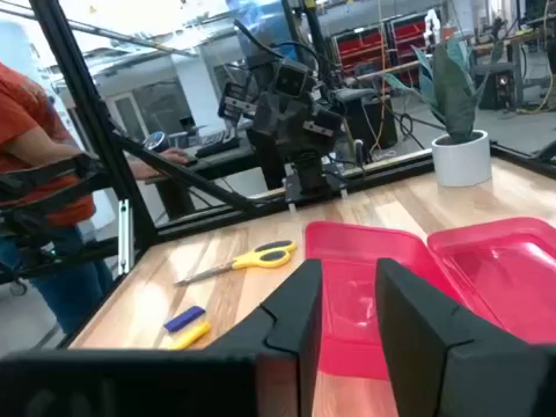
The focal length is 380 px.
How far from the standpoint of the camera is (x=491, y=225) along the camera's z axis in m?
0.436

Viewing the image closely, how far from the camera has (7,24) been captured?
121.23 inches

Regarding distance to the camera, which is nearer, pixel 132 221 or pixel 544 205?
pixel 544 205

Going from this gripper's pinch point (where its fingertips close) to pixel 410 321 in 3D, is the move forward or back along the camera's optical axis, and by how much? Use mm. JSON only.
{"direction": "back", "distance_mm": 32}

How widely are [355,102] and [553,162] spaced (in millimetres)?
981

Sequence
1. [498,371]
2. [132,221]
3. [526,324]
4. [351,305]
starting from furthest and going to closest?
[132,221] > [351,305] > [526,324] > [498,371]

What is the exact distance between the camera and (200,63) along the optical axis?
361.9cm

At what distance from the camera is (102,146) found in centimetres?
73.8

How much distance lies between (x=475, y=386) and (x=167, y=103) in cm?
394.9

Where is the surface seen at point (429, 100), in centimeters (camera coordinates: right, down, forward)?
(26.4, -18.9, 63.6)

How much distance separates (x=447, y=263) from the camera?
1.356ft

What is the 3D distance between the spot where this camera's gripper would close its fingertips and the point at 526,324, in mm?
290

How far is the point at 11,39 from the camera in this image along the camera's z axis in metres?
3.086

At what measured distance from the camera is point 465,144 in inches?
23.85

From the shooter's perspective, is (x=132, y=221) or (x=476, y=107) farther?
(x=132, y=221)

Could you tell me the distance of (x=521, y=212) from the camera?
1.580 feet

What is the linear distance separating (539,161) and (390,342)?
0.653 metres

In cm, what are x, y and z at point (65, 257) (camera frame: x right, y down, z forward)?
(-46.2, 10.8, 86.0)

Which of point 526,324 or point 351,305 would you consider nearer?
point 526,324

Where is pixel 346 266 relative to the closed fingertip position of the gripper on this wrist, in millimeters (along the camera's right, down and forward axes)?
(61, 49, 328)

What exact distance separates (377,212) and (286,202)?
0.657ft

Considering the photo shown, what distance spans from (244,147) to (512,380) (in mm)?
1409

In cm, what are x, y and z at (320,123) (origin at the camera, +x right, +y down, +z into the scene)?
(6.7, -13.2, 58.1)

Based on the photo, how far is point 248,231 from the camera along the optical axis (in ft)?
2.298

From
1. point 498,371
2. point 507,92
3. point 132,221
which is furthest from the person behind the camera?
point 507,92

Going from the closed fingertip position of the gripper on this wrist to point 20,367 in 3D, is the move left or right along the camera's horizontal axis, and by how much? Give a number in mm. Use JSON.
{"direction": "left", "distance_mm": 44}

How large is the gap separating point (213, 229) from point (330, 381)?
1.640 feet
